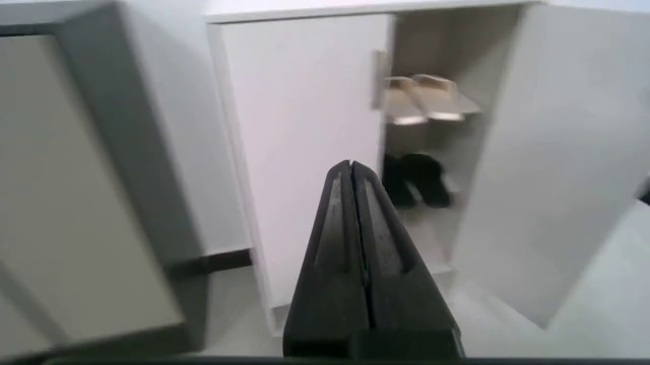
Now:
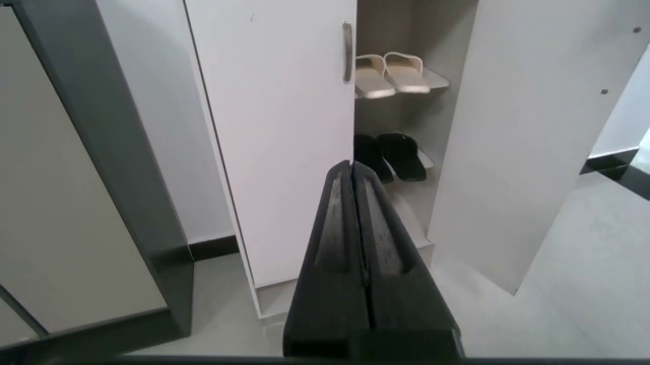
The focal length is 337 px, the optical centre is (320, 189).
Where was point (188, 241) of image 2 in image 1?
[204, 253]
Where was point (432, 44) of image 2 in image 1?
[466, 64]
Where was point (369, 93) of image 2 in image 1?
[397, 120]
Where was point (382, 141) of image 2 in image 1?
[407, 162]
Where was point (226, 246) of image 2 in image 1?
[241, 259]
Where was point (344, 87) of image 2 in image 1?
[372, 113]
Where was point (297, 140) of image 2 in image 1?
[320, 165]
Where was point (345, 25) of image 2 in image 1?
[376, 53]
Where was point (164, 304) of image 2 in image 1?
[178, 317]
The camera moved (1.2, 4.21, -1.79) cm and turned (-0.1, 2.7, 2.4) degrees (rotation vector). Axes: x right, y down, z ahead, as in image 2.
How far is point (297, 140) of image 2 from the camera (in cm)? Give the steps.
In image 1: (320, 165)
Lens distortion: small
Without the rotation = (320, 165) rotated by (0.1, -2.7, -2.4) degrees = (303, 165)
Shift in y = 165 - 140 = 25 px
Pixels from centre = 165 - 189 = -24 px
Depth = (focal length * move down - pixels from centre * move ahead) / shift = (337 * 4.21 - (-24) * (-1.79)) / 25 = (1418.77 - 42.96) / 25 = 1375.81 / 25 = 55.0 cm
